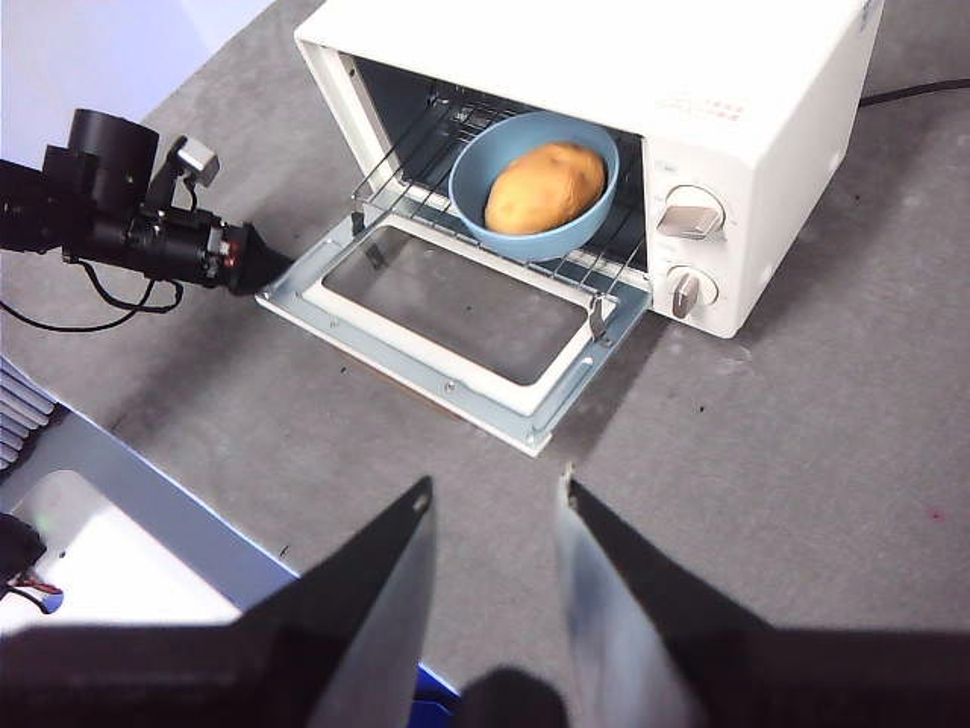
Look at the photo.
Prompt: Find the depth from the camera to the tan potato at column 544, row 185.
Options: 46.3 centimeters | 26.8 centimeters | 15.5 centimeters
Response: 46.3 centimeters

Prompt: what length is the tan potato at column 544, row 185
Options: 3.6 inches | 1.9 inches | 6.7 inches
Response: 3.6 inches

